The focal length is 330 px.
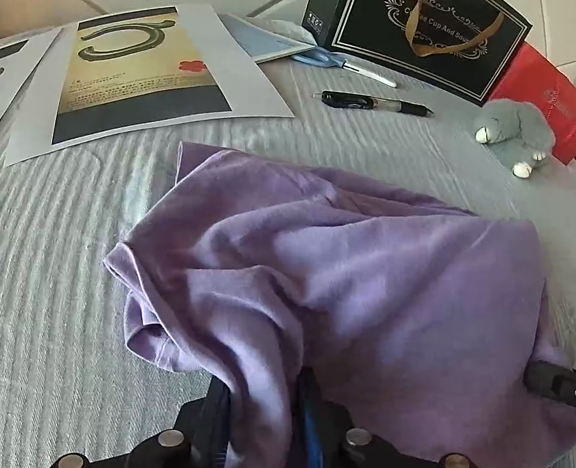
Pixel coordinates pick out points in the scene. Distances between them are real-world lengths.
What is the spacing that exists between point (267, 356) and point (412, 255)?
7.2 centimetres

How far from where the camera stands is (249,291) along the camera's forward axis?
110mm

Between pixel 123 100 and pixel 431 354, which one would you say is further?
pixel 123 100

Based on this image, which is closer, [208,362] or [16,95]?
[208,362]

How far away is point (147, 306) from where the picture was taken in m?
0.109

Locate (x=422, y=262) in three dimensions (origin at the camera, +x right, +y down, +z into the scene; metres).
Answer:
(0.056, 0.010, 0.129)

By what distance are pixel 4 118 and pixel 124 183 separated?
0.156m

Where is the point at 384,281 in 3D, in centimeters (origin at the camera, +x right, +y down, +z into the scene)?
(3.7, 1.7, 12.3)

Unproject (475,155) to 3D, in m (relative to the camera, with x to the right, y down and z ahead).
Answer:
(0.202, -0.093, 0.313)

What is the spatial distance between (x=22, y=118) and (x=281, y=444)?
11.01 inches

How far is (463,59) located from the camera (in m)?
0.377

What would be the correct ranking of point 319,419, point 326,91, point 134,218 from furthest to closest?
point 326,91 → point 134,218 → point 319,419

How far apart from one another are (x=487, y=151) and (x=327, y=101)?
210 millimetres

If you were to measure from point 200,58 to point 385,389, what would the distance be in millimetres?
301

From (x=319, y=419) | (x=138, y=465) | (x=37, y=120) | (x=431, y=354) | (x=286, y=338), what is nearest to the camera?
(x=138, y=465)

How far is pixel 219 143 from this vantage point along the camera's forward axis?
0.207 m

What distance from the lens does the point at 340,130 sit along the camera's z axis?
252mm

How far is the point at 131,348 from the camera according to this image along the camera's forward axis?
11.5cm

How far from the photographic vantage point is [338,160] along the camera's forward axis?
0.742 ft

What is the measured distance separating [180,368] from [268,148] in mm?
148

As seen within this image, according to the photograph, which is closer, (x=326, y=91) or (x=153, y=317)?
(x=153, y=317)

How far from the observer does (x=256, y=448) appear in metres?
0.084

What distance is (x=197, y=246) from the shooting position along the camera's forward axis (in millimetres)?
124
